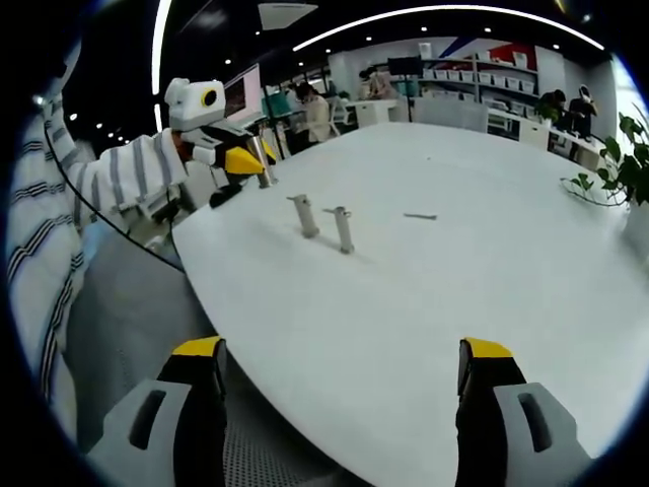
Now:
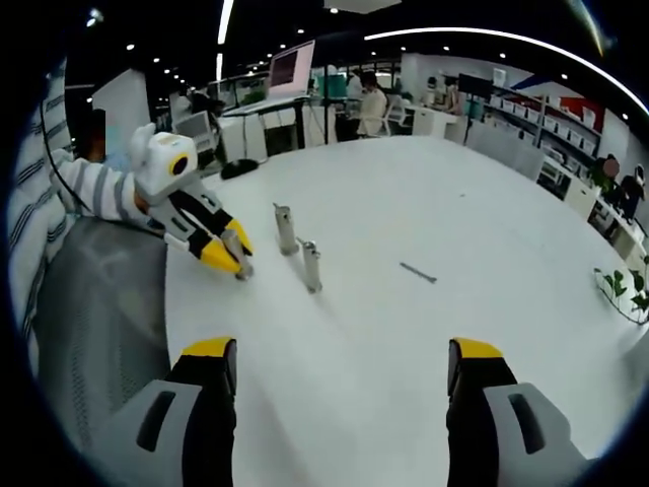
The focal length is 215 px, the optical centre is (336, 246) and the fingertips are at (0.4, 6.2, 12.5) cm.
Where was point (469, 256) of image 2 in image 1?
[453, 196]
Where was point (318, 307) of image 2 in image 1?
[357, 261]
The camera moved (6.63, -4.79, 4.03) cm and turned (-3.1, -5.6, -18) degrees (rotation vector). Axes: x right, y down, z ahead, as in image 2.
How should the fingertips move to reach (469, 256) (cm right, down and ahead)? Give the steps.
In image 1: (453, 196)
Lens distortion: too large to triangulate
Depth by eye ≈ 27.3 cm
Right of the camera ≈ 19.5 cm
Down from the camera ≈ 1.4 cm
From the fingertips = (right, down, depth) − fingertips = (19.5, 1.4, 27.3) − (0.4, 6.2, 12.5) = (19.1, -4.8, 14.8) cm
Would the fingertips close on that exact spot? no
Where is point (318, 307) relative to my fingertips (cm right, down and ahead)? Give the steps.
In image 1: (357, 261)
Lens distortion: small
Corrected for the turn = (357, 261) rotated by (3.1, 5.6, 18) degrees = (374, 259)
Disparity in x = 374 − 318 = 56 px
Pixels from centre = 374 − 336 = 38 px
Depth = (focal length × move right − pixels from centre × move ahead) / disparity = (215 × 6.63 − 38 × 4.03) / 56 = (1425.45 − 153.14) / 56 = 1272.31 / 56 = 22.7 cm
Right of the camera ≈ -1.9 cm
Down from the camera ≈ 6.6 cm
From the fingertips = (right, down, depth) − fingertips = (-1.9, 6.6, 22.7) − (0.4, 6.2, 12.5) = (-2.3, 0.4, 10.2) cm
Would the fingertips close on that exact spot? no
